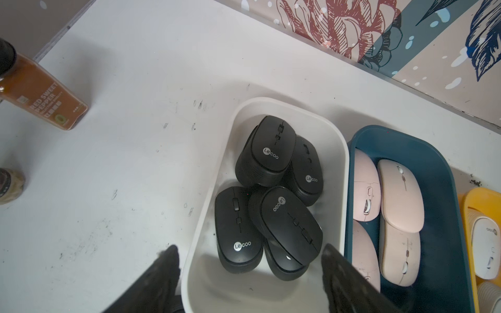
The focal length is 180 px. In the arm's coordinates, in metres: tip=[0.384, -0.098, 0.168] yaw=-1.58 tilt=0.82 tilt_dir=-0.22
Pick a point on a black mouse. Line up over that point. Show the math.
Black mouse: at (239, 237)
Spot straight below the gripper: (226, 232)
Error right in the picture ≈ 0.014 m
Error up in the picture ≈ -0.005 m
Picture right, in the arm's axes = (cos(yaw), sin(yaw)) = (cos(-1.58), sin(-1.58)) = (-0.009, -1.000)
Picture up, in the arm's axes = (-sin(yaw), cos(yaw)) = (1.000, -0.009)
Move = error right × picture right + error up × picture up = 0.014 × (-0.009, -1.000) + (-0.005) × (1.000, -0.009) = (-0.005, -0.014) m
Goal = tip + move = (0.384, -0.098) + (-0.005, -0.014) = (0.379, -0.112) m
Length of the move = √((-0.005)² + (-0.014)²) = 0.015 m
Lined up to begin with (within 0.02 m)? 0.015 < 0.02, so yes
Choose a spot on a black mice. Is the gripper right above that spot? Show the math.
Black mice: at (263, 161)
Spot straight below the gripper: (226, 232)
Error right in the picture ≈ 0.036 m
Error up in the picture ≈ 0.075 m
Picture right, in the arm's axes = (cos(yaw), sin(yaw)) = (cos(-1.58), sin(-1.58)) = (-0.009, -1.000)
Picture up, in the arm's axes = (-sin(yaw), cos(yaw)) = (1.000, -0.009)
Move = error right × picture right + error up × picture up = 0.036 × (-0.009, -1.000) + 0.075 × (1.000, -0.009) = (0.075, -0.037) m
Goal = tip + move = (0.384, -0.098) + (0.075, -0.037) = (0.459, -0.135) m
Length of the move = √(0.075² + (-0.037)²) = 0.084 m
Lined up (within 0.02 m)? 0.084 ≥ 0.02, so no
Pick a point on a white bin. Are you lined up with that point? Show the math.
White bin: at (214, 290)
Spot straight below the gripper: (226, 232)
Error right in the picture ≈ -0.010 m
Error up in the picture ≈ -0.062 m
Picture right, in the arm's axes = (cos(yaw), sin(yaw)) = (cos(-1.58), sin(-1.58)) = (-0.009, -1.000)
Picture up, in the arm's axes = (-sin(yaw), cos(yaw)) = (1.000, -0.009)
Move = error right × picture right + error up × picture up = -0.010 × (-0.009, -1.000) + (-0.062) × (1.000, -0.009) = (-0.062, 0.011) m
Goal = tip + move = (0.384, -0.098) + (-0.062, 0.011) = (0.322, -0.087) m
Length of the move = √((-0.062)² + 0.011²) = 0.063 m
Lined up (within 0.02 m)? 0.063 ≥ 0.02, so no
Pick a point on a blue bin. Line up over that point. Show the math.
Blue bin: at (441, 291)
Spot straight below the gripper: (226, 232)
Error right in the picture ≈ 0.279 m
Error up in the picture ≈ -0.072 m
Picture right, in the arm's axes = (cos(yaw), sin(yaw)) = (cos(-1.58), sin(-1.58)) = (-0.009, -1.000)
Picture up, in the arm's axes = (-sin(yaw), cos(yaw)) = (1.000, -0.009)
Move = error right × picture right + error up × picture up = 0.279 × (-0.009, -1.000) + (-0.072) × (1.000, -0.009) = (-0.075, -0.278) m
Goal = tip + move = (0.384, -0.098) + (-0.075, -0.278) = (0.309, -0.376) m
Length of the move = √((-0.075)² + (-0.278)²) = 0.288 m
Lined up to begin with (within 0.02 m)? 0.288 ≥ 0.02, so no
